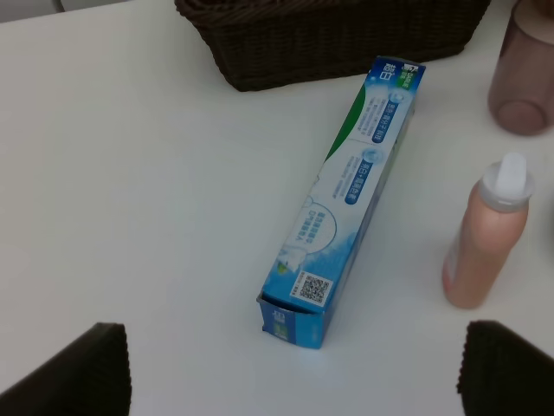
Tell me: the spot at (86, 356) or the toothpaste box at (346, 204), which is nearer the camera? spot at (86, 356)
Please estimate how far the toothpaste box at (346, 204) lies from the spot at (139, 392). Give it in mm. 182
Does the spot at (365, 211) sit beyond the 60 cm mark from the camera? Nope.
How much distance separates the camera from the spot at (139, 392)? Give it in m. 0.342
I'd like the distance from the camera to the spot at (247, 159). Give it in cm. 45.1
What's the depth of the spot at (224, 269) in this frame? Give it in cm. 39.0
